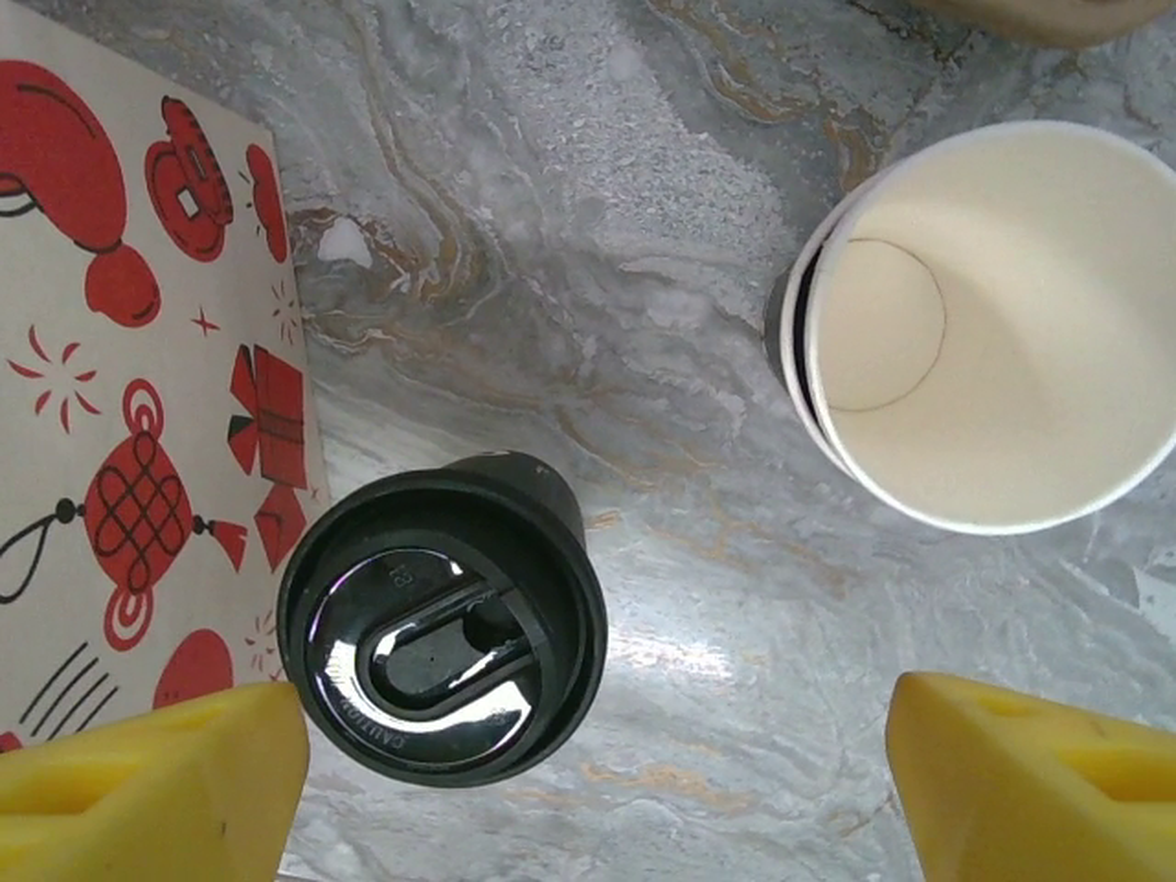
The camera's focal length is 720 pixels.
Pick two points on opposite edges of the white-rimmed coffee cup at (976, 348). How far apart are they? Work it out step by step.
Real size ≈ 8.6 cm
Edge pixels: (976, 129), (976, 533)
Apparent size = 533 - 129 = 404 px
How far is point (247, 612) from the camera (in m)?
0.225
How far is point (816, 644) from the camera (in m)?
0.302
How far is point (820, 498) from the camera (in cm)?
29.1
